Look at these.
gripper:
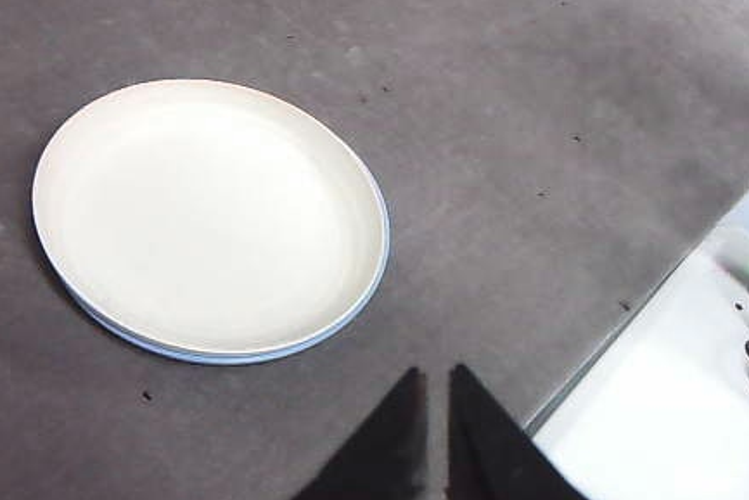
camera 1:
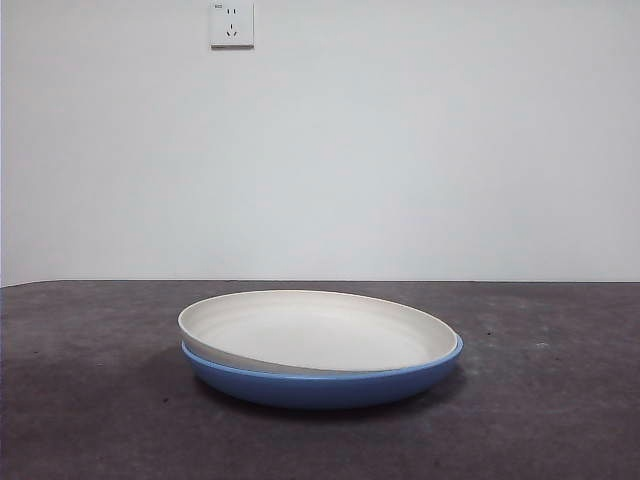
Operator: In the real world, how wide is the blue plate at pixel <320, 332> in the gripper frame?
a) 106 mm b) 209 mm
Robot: b)
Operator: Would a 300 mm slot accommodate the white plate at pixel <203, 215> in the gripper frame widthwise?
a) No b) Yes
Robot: b)
